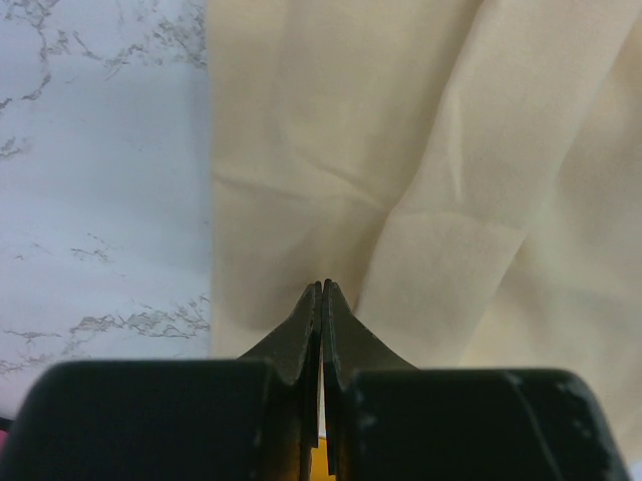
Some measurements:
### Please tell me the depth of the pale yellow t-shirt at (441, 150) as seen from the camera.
5.2in.

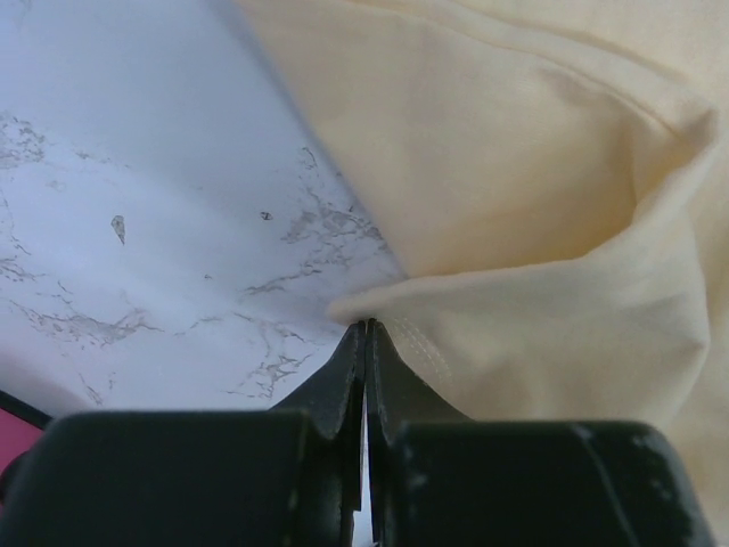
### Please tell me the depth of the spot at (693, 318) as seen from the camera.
5.0in.

